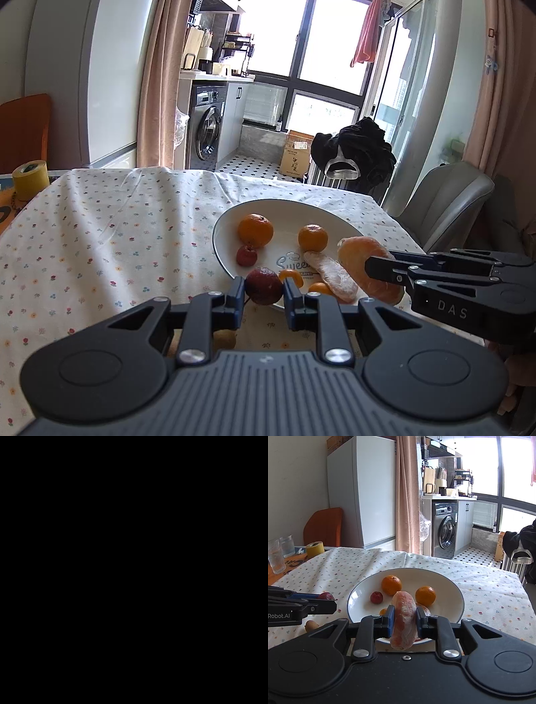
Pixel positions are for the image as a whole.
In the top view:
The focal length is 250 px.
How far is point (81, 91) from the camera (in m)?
0.623
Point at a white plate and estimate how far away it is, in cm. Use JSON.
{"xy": [231, 214], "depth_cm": 31.9}
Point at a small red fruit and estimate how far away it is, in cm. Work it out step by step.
Position in the image: (247, 255)
Endpoints: (237, 252), (256, 261)
Size in pixels = sqrt((256 - 237)**2 + (261 - 252)**2) = 21 px
True size ~ 2.5 cm
Distance = focal length * true size / size in pixels = 250 * 2.5 / 21 = 29.8 cm
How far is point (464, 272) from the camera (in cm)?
15.6
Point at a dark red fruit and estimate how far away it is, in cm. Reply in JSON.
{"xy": [265, 286], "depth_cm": 14.1}
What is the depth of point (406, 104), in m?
1.276
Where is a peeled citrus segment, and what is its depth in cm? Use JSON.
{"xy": [331, 273], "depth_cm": 27.0}
